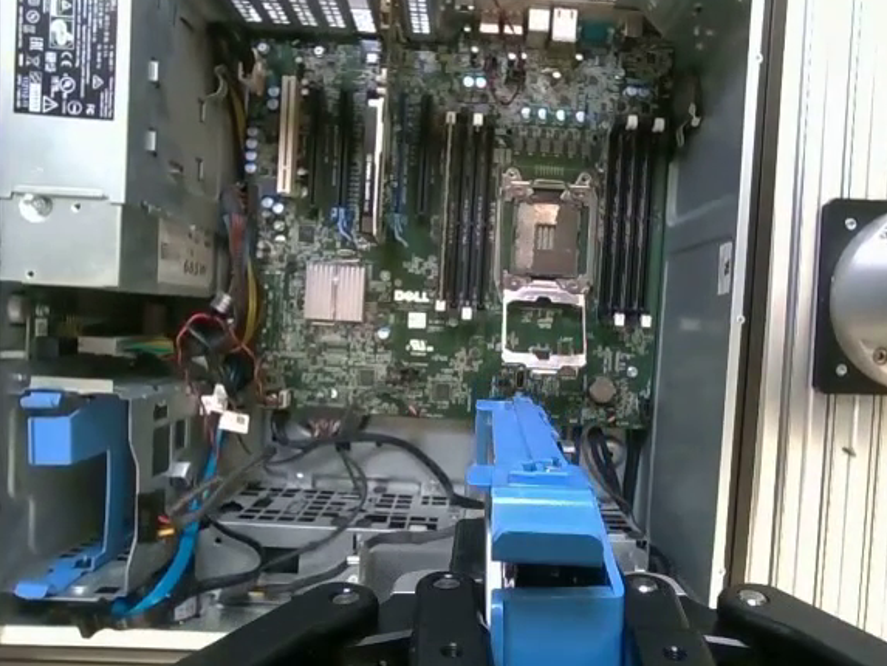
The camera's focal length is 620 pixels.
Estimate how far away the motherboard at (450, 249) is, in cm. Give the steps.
Physical size ≈ 29.3 cm
Endpoints: (441, 417), (462, 35)
Apparent size = √((462 - 441)² + (417 - 35)²) = 383 px
Depth = focal length · physical size / apparent size = 620 · 29.3 / 383 = 47.4 cm
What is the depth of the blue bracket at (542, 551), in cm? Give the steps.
Physical size ≈ 2.0 cm
Endpoints: (493, 559), (608, 542)
Apparent size = √((608 - 493)² + (559 - 542)²) = 116 px
Depth = focal length · physical size / apparent size = 620 · 2.0 / 116 = 10.7 cm
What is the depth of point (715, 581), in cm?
33.8
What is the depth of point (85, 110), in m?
0.32
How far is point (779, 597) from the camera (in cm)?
10.8
